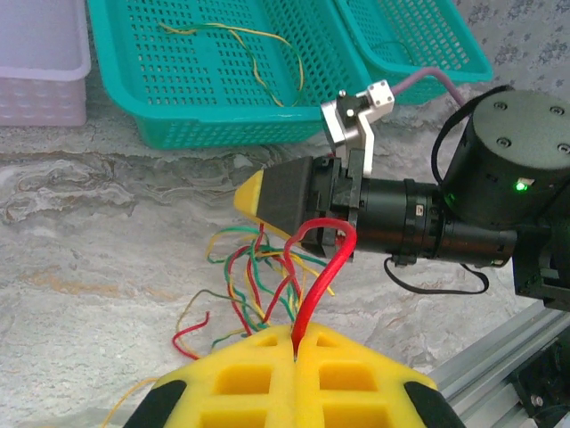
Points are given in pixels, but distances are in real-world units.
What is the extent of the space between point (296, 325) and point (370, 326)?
0.326 meters

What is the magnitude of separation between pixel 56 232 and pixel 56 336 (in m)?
0.086

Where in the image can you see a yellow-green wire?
[256,69]

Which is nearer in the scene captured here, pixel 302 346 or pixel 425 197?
pixel 302 346

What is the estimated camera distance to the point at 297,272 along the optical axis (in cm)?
36.8

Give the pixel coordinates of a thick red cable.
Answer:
(322, 278)

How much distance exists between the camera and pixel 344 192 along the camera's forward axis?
0.738ft

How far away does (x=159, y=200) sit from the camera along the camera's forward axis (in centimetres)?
34.2

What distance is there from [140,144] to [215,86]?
123 mm

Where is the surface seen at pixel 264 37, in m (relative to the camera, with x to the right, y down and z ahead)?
(-0.034, -0.248, 0.488)

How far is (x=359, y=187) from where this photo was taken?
22.4cm

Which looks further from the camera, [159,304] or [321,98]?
[321,98]

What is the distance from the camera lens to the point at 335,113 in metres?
0.272

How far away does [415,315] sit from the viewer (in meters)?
0.410

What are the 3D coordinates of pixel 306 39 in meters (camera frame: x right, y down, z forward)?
(0.022, -0.221, 0.439)

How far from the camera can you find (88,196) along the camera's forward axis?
316 millimetres

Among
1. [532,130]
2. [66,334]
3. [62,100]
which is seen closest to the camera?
[532,130]

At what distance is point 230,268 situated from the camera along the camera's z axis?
33.9 centimetres

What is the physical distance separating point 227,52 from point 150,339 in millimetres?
355
